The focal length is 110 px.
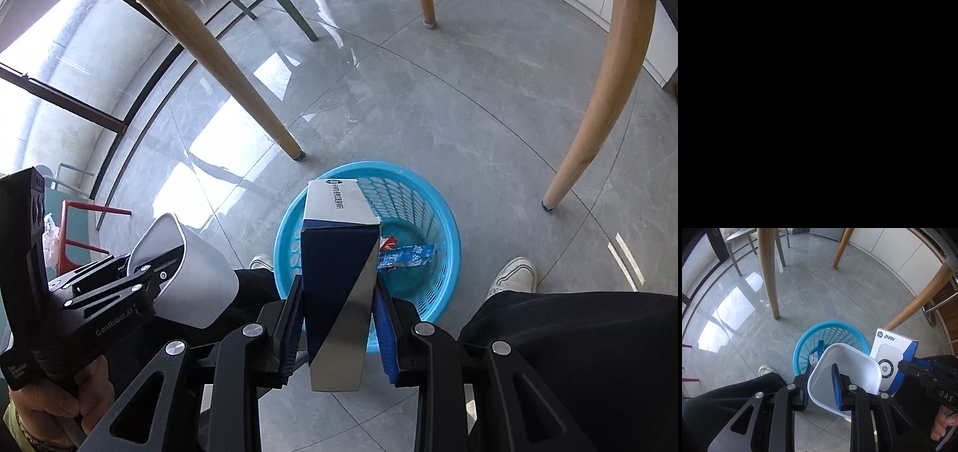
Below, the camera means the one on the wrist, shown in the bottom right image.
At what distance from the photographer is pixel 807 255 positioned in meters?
0.75

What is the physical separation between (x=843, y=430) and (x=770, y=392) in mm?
545

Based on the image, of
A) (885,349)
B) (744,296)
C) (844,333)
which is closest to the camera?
(885,349)

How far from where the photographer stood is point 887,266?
0.84 metres

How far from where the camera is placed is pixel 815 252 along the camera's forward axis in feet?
2.53

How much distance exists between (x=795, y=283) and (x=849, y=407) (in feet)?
2.55

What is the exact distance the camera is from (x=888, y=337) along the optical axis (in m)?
0.14

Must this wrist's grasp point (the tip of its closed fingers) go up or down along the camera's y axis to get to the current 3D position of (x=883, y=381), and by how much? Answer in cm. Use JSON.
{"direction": "down", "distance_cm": 2.6}

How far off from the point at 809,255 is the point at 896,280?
1.00m

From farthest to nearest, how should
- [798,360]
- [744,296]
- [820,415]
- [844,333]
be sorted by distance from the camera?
1. [744,296]
2. [820,415]
3. [844,333]
4. [798,360]

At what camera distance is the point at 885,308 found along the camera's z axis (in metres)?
0.71

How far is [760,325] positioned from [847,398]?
0.65 metres

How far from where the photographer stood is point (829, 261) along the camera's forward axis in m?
0.75

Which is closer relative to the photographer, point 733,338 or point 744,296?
point 733,338

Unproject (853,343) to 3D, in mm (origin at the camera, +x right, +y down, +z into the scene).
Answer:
(126, 4, 410)

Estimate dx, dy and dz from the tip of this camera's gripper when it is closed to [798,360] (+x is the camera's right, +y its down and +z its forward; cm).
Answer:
(-7.4, 2.3, 19.5)

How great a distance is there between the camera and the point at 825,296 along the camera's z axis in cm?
65.7

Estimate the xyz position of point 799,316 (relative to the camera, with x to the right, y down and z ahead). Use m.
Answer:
(-0.132, -0.149, 0.606)

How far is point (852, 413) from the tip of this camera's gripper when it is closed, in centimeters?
7.7

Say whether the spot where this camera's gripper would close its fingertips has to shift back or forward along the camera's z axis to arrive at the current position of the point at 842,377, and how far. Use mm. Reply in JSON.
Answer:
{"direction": "back", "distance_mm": 39}

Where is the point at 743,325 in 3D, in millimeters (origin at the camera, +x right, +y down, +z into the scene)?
(-512, -109, 548)

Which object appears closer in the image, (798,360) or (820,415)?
(798,360)

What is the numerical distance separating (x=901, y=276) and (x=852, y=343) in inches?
46.53

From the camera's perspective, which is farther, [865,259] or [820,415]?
[865,259]

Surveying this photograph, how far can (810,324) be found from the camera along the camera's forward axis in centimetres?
60.4

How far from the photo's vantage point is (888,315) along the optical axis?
2.299 ft

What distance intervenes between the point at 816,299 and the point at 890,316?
586 millimetres
